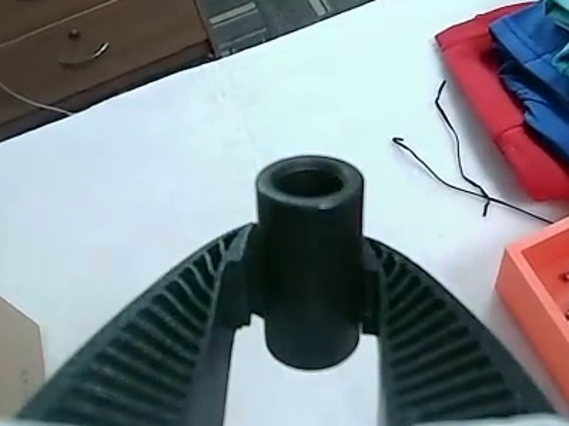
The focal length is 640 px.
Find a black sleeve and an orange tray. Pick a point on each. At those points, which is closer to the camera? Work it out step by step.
Black sleeve: at (308, 244), depth ~ 12.1 cm
Orange tray: at (532, 287), depth ~ 28.3 cm
Comparison: 12.1 < 28.3
Closer: black sleeve
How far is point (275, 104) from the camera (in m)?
0.418
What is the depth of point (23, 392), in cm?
31.0
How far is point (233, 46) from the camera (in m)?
1.326
